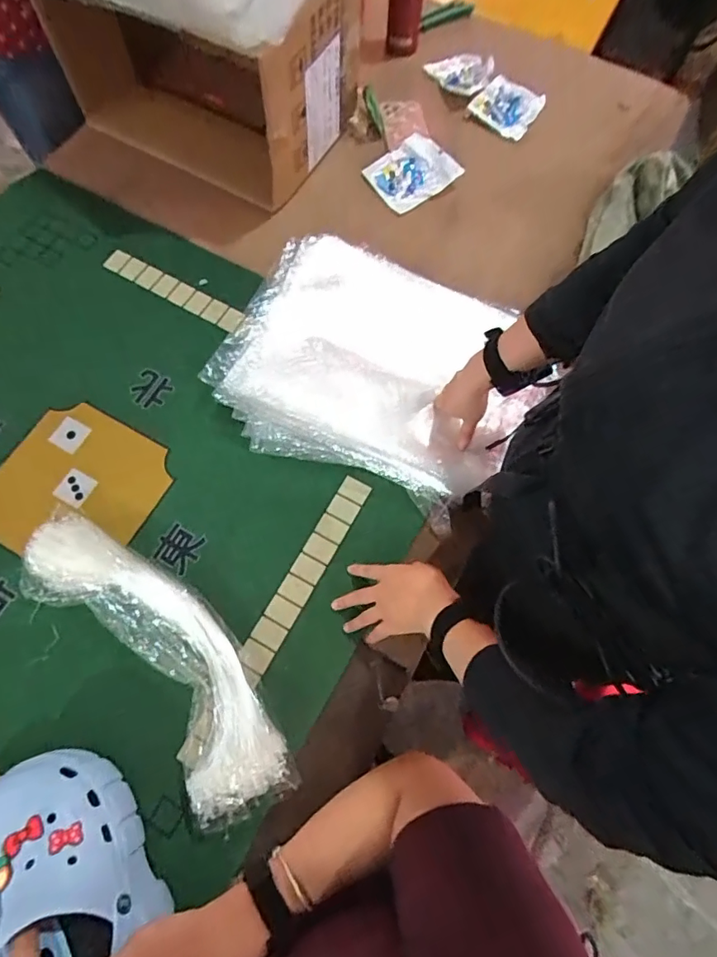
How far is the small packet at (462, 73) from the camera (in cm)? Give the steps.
Edges: (422, 68), (492, 77)
Real span ≈ 13.5 cm
Span in the image = √((492 - 422)² + (77 - 68)²) = 71 px
Focal length ≈ 490 px
Distance from the camera = focal length × real span / span in the image = 490 × 13.5 / 71 = 93.2 cm
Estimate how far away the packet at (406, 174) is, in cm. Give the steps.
Edges: (381, 199), (446, 152)
Real span ≈ 14.2 cm
Span in the image = √((446 - 381)² + (199 - 152)²) = 80 px
Distance from the camera = focal length × real span / span in the image = 490 × 14.2 / 80 = 87.0 cm
